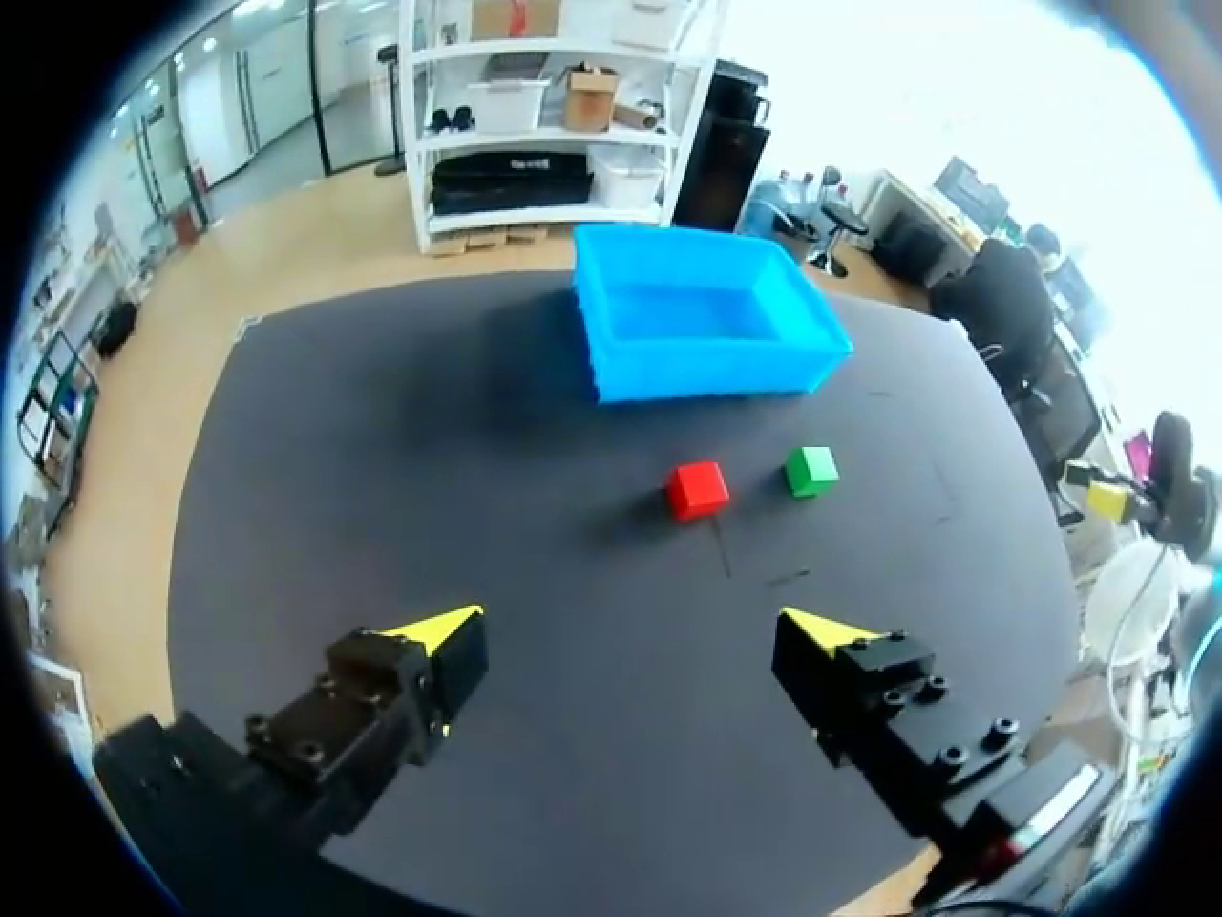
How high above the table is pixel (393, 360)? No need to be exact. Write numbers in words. zero centimetres
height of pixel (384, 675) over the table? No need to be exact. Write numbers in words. eighteen centimetres
